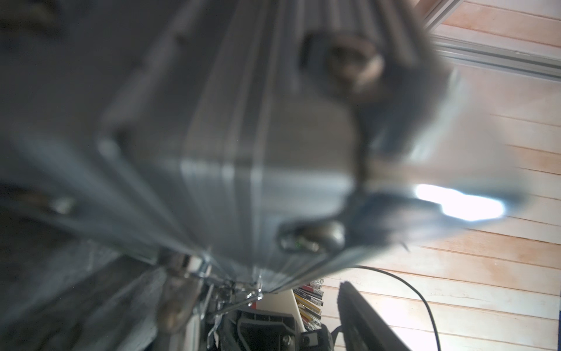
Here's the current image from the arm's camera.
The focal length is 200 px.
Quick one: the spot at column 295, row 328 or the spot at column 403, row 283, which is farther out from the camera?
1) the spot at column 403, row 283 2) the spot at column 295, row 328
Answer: 1
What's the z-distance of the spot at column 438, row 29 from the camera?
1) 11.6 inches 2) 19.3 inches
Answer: 2
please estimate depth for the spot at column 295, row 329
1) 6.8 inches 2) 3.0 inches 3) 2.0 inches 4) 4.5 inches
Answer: 1
